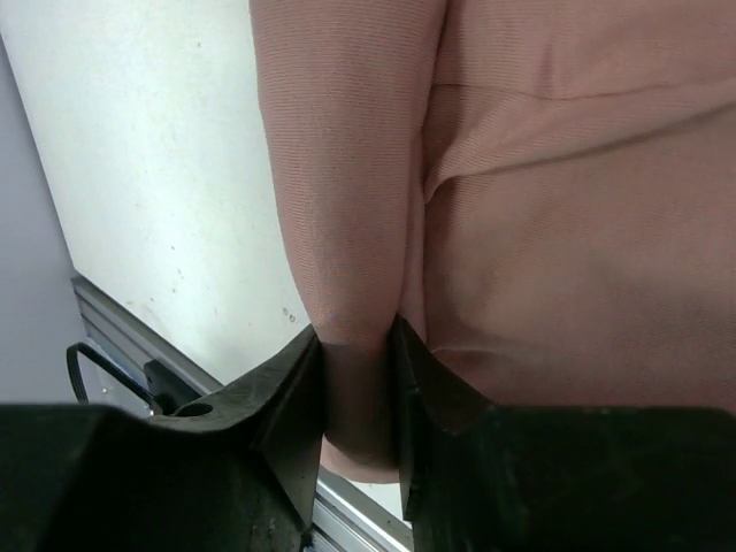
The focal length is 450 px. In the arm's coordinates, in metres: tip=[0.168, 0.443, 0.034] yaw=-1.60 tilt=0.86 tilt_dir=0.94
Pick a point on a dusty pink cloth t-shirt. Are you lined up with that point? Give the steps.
Dusty pink cloth t-shirt: pixel (504, 173)
Where the gripper would land, going straight down: (398, 310)
Error right in the picture ≈ 0.034 m
Error up in the picture ≈ 0.054 m
Picture right, in the arm's axes = (cos(yaw), sin(yaw)) = (cos(-1.60), sin(-1.60)) = (-0.029, -1.000)
Picture up, in the arm's axes = (-sin(yaw), cos(yaw)) = (1.000, -0.029)
Move = error right × picture right + error up × picture up = 0.034 × (-0.029, -1.000) + 0.054 × (1.000, -0.029) = (0.053, -0.036) m
New position = tip + move = (0.168, 0.443) + (0.053, -0.036) = (0.221, 0.407) m
Length of the move = √(0.053² + (-0.036)²) = 0.064 m
Lined up (within 0.02 m)? 0.064 ≥ 0.02, so no
